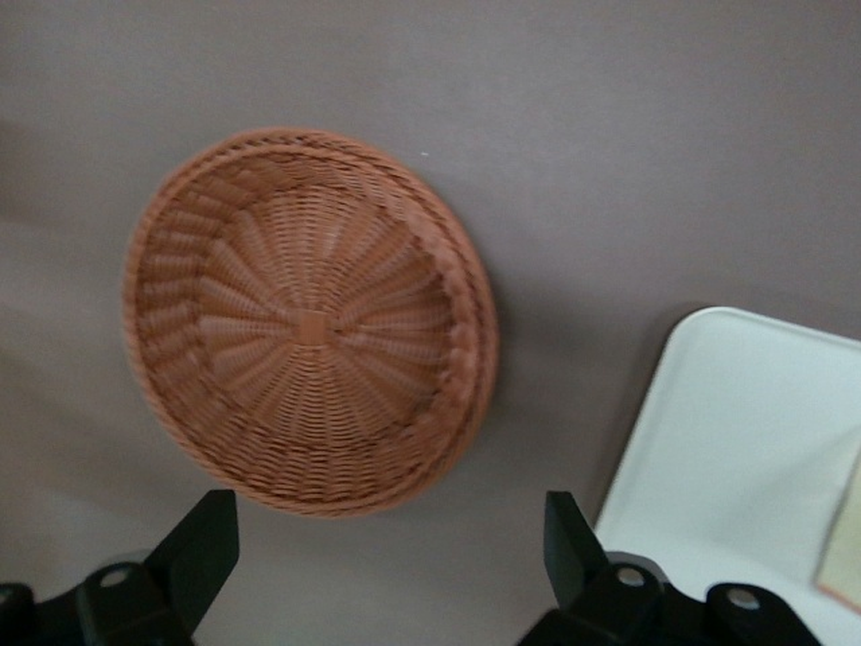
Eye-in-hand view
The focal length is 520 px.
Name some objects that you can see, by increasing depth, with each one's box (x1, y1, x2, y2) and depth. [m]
1. white tray: [597, 308, 861, 646]; 0.392 m
2. brown wicker basket: [124, 128, 498, 517]; 0.422 m

